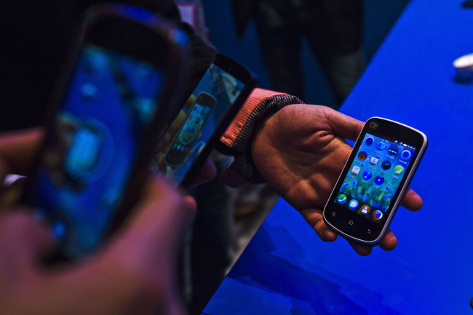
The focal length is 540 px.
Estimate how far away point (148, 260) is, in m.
0.21
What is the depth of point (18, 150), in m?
0.28
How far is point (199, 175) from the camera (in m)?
0.37
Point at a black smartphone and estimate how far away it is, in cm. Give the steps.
Pixel: (105, 122)
Opposite edges: (60, 257), (145, 11)
Size in pixels = √((145 - 60)² + (257 - 11)²) = 260 px
Actual size ≈ 12.5 cm
Distance = focal length × actual size / size in pixels = 540 × 12.5 / 260 = 26.0 cm
